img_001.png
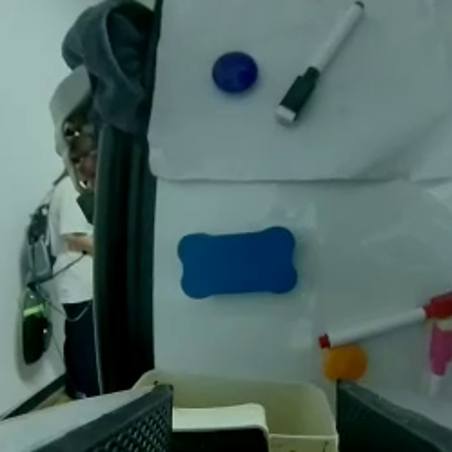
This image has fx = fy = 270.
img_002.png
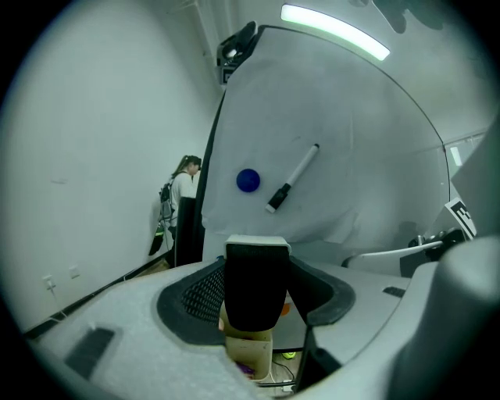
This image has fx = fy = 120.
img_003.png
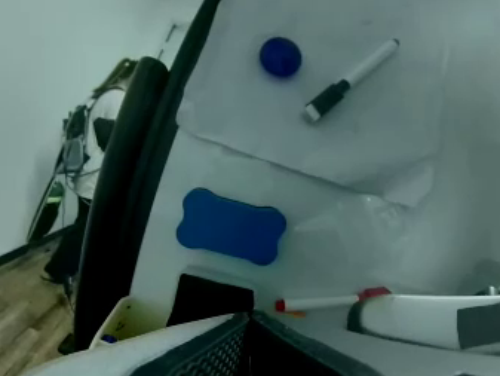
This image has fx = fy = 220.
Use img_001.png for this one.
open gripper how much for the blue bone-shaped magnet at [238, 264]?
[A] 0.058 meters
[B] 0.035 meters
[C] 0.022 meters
[B]

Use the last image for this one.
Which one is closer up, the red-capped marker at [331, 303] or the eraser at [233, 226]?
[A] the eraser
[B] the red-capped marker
[A]

